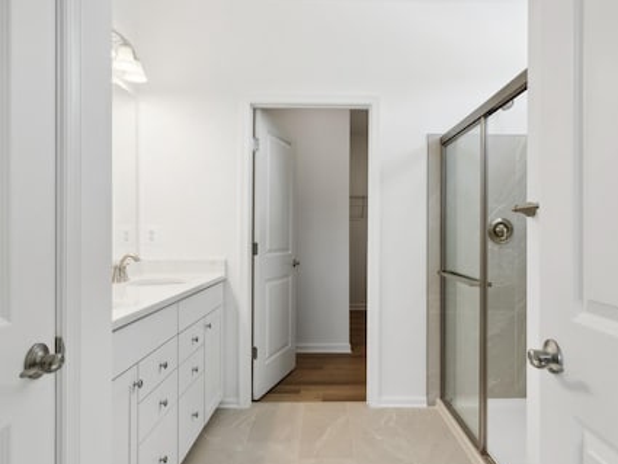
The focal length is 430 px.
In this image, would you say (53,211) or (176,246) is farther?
(176,246)

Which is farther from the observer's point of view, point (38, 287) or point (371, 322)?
point (371, 322)

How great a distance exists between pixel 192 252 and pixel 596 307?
7.78 ft

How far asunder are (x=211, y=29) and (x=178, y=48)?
239mm

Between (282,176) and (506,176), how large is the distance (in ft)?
5.64

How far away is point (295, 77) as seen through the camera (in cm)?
276

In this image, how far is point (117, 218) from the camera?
249cm

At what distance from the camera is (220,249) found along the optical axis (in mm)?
2732

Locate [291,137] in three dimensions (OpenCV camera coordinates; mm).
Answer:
(-159, -897, 4201)

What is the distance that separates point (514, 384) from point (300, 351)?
2366 mm

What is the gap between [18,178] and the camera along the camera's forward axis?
77cm

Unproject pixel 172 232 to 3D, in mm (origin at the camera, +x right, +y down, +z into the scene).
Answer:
(-859, 8, 2749)

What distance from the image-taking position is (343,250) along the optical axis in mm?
4189

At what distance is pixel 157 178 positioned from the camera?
109 inches

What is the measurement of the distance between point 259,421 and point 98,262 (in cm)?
178

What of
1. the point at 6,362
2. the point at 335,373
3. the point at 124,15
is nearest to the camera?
the point at 6,362

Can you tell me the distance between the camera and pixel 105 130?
42.1 inches

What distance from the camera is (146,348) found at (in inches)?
58.1

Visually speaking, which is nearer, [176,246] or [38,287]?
[38,287]

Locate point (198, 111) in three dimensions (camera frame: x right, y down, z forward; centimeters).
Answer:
(-69, -75, 278)

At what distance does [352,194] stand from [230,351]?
3.98 meters

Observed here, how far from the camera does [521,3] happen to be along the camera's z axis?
8.92 ft

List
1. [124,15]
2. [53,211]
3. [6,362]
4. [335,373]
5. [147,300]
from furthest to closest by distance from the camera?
[335,373], [124,15], [147,300], [53,211], [6,362]
